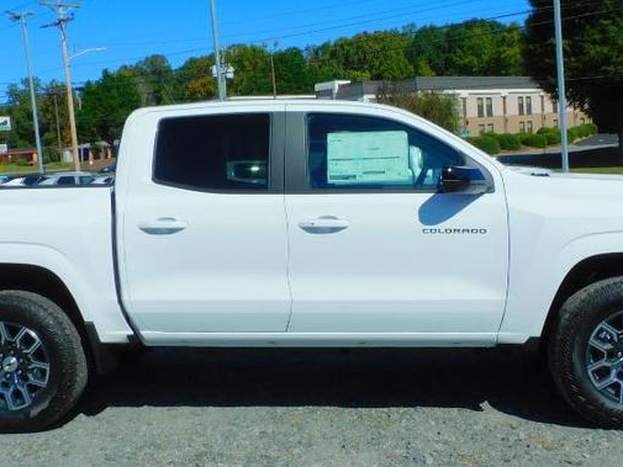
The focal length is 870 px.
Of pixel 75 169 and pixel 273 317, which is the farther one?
pixel 75 169

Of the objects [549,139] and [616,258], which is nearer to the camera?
[616,258]

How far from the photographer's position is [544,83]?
44.2 meters

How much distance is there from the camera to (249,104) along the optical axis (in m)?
5.31

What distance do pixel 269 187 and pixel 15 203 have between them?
1540 millimetres

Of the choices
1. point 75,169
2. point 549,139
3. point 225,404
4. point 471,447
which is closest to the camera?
point 471,447

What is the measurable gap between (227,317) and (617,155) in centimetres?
4259

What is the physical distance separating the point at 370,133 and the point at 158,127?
1276 millimetres

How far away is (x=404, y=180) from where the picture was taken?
5.04 metres

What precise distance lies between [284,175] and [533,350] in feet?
5.84

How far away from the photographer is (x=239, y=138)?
17.1 feet

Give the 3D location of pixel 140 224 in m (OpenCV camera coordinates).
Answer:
(-0.99, -0.05, 5.05)

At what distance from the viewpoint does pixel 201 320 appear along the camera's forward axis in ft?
16.7

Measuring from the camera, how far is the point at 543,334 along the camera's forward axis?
200 inches

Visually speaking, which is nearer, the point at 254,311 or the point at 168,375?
the point at 254,311

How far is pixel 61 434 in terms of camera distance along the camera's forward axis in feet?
17.2

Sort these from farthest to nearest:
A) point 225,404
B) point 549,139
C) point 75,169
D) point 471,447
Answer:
point 549,139
point 75,169
point 225,404
point 471,447

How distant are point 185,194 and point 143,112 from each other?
2.01 feet

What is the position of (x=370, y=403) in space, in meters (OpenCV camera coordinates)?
(0.38, 1.10, 5.64)

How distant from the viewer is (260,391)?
237 inches

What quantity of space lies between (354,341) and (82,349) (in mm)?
1616

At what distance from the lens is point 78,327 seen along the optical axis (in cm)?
534

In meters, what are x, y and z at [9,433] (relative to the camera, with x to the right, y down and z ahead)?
(-1.82, 1.20, 5.26)
